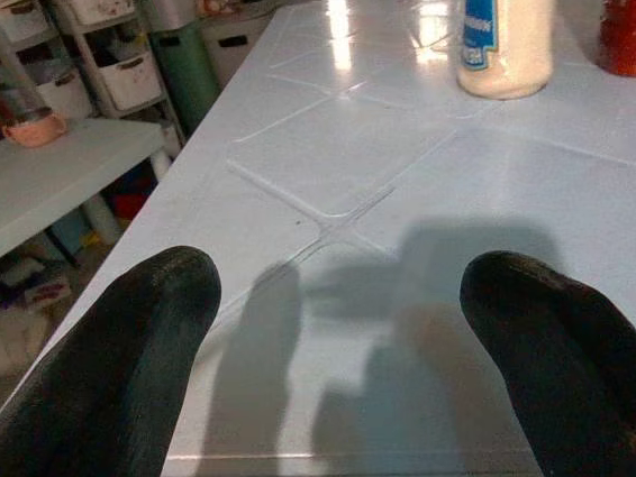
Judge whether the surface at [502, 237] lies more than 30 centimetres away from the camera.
No
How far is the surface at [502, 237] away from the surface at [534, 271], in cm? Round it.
About 8 centimetres
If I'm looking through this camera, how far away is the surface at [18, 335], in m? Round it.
About 1.18 metres
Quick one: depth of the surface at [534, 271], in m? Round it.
About 0.09 metres
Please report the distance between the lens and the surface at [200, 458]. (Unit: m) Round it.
About 0.12 metres
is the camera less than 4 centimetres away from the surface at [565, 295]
No
